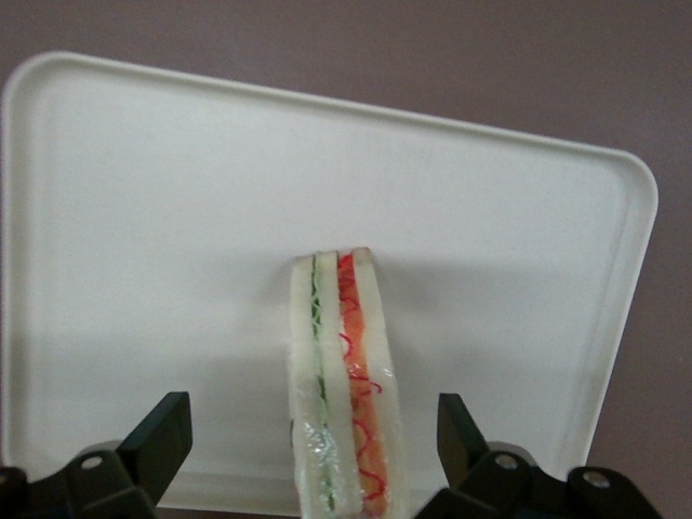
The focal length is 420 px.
Not the pixel distance, the real one: how far is the tray seen at (x=163, y=216) from the sandwich seen at (x=341, y=378)? Reply in plain English.

Straight line: 5.6 inches.

Now determine: the tray seen at (x=163, y=216) or the sandwich seen at (x=341, y=378), which is farther from the camera? Reply in plain English.

I think the tray.

What's the spatial distance between point (x=426, y=285) and point (x=333, y=430)? Reply in plain English.

roughly 4.6 inches

How far does the camera sit from point (x=440, y=152)? Reply in plain English.

9.7 inches.

How far away from the viewer does point (x=295, y=101) sit? Reply in plain English.

Approximately 9.2 inches.

closest to cam between point (x=426, y=285) and point (x=333, y=430)? Reply in plain English.

That's point (x=333, y=430).

